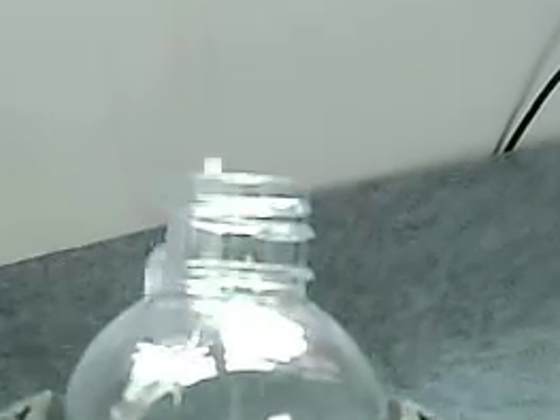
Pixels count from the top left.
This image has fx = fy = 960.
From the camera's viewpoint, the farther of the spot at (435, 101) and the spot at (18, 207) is the spot at (435, 101).
